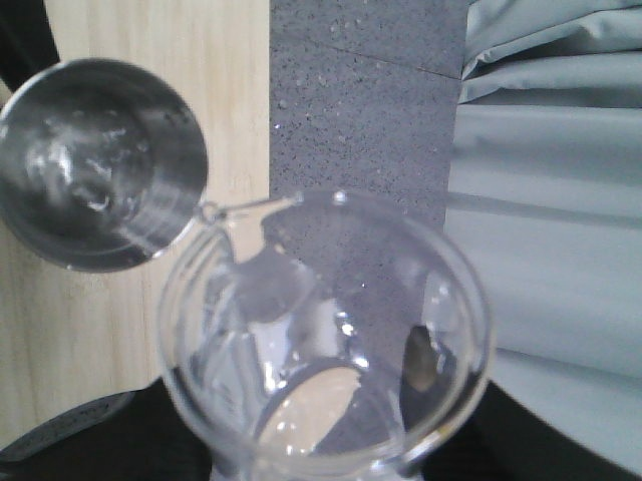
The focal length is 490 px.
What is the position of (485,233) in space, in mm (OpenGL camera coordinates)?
(198, -5, -609)

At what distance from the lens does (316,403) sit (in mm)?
114

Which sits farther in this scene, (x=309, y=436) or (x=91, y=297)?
(x=91, y=297)

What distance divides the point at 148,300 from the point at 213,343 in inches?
6.88

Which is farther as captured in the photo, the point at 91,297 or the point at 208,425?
the point at 91,297

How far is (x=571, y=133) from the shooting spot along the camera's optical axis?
505mm

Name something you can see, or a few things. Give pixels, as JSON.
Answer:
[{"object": "beaker", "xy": [331, 341]}]

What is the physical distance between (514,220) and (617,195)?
111mm

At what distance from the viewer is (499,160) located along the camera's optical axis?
0.574 m

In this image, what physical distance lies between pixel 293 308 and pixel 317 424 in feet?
0.101

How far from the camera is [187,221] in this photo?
119mm

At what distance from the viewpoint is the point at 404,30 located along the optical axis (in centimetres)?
46.5

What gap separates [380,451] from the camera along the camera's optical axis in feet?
0.308

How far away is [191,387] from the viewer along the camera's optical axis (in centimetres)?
8.6

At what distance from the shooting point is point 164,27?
0.837ft

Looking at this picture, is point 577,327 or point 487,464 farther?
point 577,327

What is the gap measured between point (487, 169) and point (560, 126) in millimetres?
101

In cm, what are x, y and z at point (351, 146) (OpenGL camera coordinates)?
(2.3, 7.3, -43.0)
